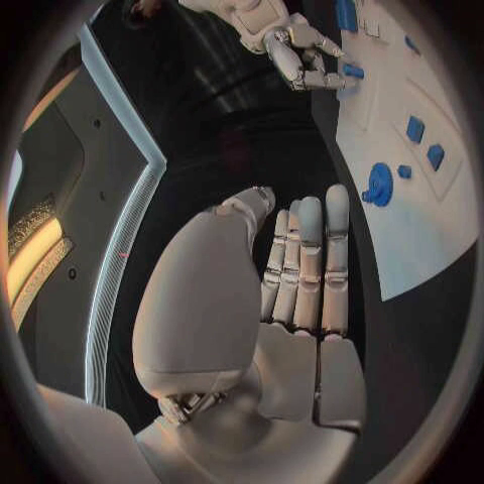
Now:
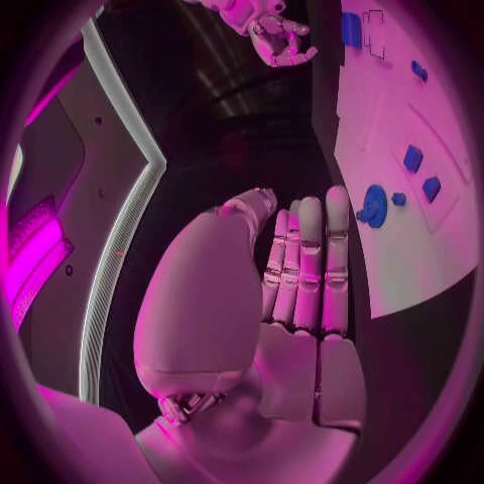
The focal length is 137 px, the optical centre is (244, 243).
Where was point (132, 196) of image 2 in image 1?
[133, 197]
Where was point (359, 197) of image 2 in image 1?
[363, 178]
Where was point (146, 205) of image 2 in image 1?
[147, 206]
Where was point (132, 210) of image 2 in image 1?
[133, 211]
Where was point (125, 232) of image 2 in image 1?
[127, 234]
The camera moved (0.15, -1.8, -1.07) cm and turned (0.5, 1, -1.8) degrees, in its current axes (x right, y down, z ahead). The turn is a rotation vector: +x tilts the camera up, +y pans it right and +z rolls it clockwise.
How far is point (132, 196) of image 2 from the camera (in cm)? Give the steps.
Same point in image 1: (133, 197)
Lens distortion: too large to triangulate
Depth ≈ 130.7 cm
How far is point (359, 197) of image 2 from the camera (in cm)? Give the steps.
Same point in image 1: (363, 178)
Lens distortion: too large to triangulate
Depth ≈ 20.5 cm
